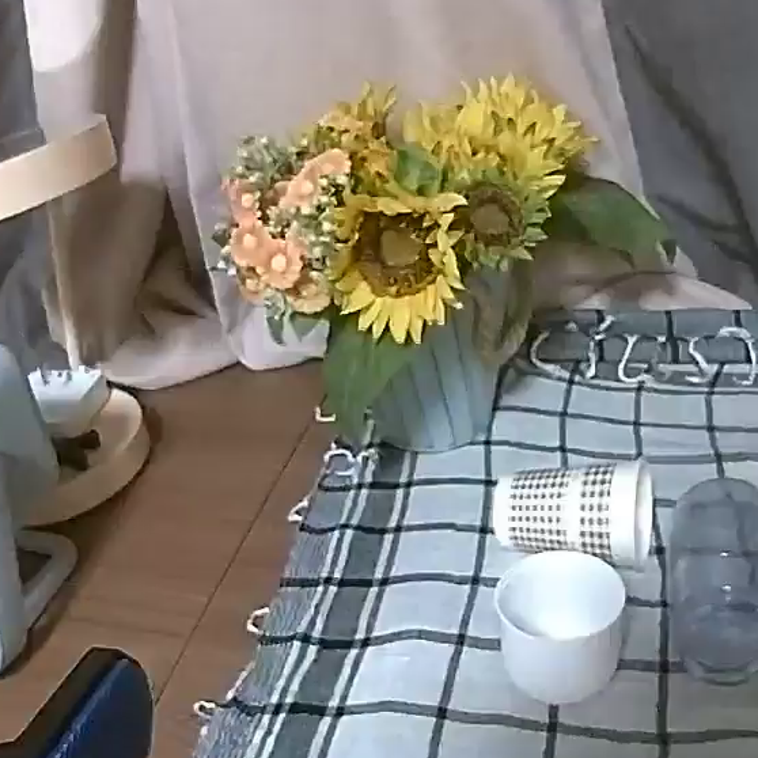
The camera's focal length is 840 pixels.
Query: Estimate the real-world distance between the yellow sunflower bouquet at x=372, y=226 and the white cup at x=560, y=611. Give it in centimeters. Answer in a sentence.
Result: The direct distance between the yellow sunflower bouquet at x=372, y=226 and the white cup at x=560, y=611 works out to 24.9 cm.
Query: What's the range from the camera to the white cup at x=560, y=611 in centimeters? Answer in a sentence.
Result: From the viewpoint of this photo, the white cup at x=560, y=611 is 44.1 cm away.
